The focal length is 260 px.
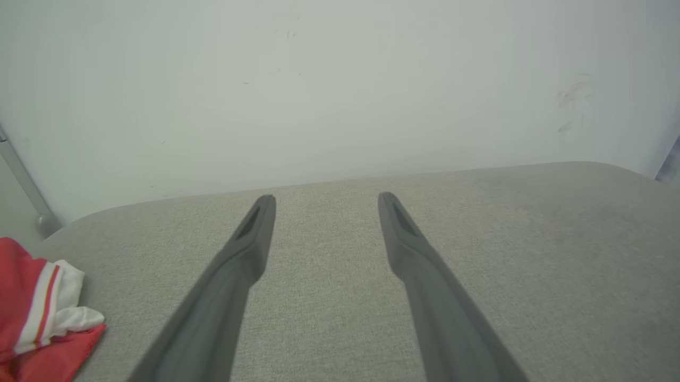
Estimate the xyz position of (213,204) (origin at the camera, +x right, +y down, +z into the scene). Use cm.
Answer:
(-20.4, 3.7, 42.2)

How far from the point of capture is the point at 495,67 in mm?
622

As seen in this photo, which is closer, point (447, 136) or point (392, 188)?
point (392, 188)

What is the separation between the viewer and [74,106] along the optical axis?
21.04 inches

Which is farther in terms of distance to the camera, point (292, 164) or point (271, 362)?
point (292, 164)

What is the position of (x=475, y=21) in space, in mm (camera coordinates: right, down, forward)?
(309, -363, 569)

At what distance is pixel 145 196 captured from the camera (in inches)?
25.74

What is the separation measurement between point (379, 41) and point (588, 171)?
51.8 cm

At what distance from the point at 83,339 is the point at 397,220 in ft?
0.920

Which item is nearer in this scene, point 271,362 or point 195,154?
point 271,362

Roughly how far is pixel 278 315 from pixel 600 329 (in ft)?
0.925

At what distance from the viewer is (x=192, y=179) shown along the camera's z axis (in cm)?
64.9

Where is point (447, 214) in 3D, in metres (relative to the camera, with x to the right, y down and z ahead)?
(0.152, 0.045, 0.360)

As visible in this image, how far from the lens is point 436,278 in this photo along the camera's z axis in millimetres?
66

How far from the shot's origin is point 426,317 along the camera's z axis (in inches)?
2.42

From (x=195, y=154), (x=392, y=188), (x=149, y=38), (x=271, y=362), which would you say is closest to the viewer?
(x=271, y=362)

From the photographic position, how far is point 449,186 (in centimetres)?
44.4

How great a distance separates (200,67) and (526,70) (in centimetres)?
77.2

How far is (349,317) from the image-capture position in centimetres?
22.6

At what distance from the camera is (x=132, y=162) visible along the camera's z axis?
1.997ft

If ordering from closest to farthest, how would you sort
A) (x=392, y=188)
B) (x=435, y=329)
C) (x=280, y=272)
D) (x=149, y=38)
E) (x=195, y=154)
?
(x=435, y=329), (x=280, y=272), (x=392, y=188), (x=149, y=38), (x=195, y=154)

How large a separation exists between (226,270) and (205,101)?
1.977ft

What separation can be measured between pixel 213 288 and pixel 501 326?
0.248 metres
